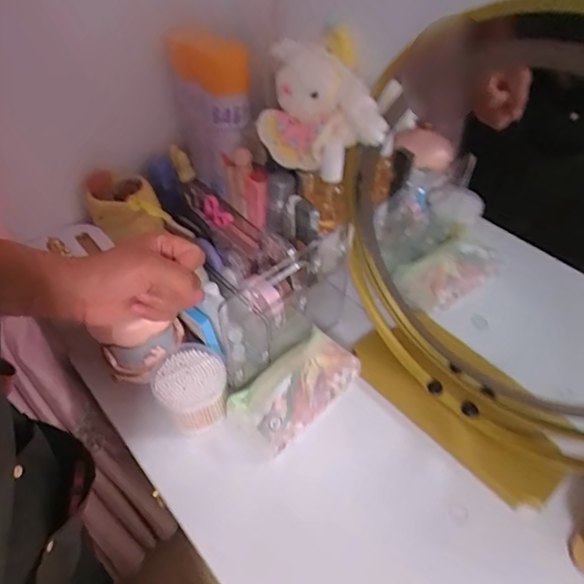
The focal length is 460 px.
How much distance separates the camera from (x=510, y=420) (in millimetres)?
572

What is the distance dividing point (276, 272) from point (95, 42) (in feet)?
1.267

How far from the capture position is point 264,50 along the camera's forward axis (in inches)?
21.66

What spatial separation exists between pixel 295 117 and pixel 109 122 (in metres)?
0.299

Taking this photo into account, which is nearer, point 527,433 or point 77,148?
point 527,433

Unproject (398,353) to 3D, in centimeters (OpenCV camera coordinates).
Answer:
(15.0, 8.6, 65.2)

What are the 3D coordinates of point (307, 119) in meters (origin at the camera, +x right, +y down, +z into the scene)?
(0.017, -0.188, 0.506)

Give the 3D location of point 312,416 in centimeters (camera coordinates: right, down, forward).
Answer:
(2.6, 16.1, 59.7)

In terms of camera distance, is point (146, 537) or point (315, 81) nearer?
point (315, 81)

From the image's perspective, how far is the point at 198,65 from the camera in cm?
59.2

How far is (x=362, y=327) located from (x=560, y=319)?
0.339m

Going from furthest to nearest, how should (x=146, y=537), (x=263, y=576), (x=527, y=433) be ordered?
(x=146, y=537) → (x=263, y=576) → (x=527, y=433)

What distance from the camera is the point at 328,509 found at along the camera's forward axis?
84.9 cm

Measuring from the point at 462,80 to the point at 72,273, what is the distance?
673mm

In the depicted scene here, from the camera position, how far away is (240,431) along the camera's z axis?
59.9 centimetres

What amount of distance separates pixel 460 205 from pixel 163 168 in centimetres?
49.6

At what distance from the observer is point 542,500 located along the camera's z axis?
1.715 ft

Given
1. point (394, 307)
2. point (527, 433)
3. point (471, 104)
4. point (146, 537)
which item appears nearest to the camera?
point (527, 433)

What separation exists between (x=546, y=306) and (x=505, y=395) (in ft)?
0.904

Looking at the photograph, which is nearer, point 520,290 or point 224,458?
point 520,290

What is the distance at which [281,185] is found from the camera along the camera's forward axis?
0.561 meters

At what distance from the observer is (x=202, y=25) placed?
567 millimetres

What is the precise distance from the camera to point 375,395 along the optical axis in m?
0.654
